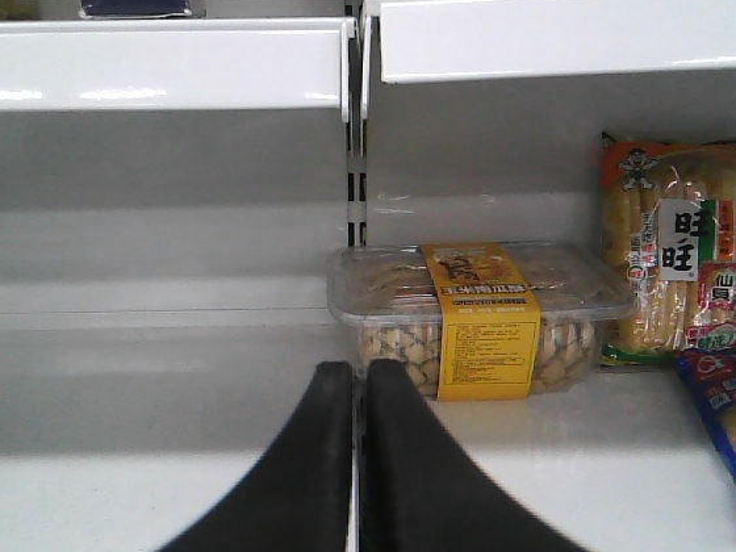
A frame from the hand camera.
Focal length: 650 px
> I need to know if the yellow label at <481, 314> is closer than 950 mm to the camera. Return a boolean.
true
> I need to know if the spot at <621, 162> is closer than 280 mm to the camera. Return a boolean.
false
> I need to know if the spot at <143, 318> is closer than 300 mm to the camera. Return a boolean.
false
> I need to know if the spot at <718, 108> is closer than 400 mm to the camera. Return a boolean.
false
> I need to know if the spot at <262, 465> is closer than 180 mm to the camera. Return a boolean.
true
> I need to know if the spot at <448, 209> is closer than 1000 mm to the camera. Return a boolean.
true
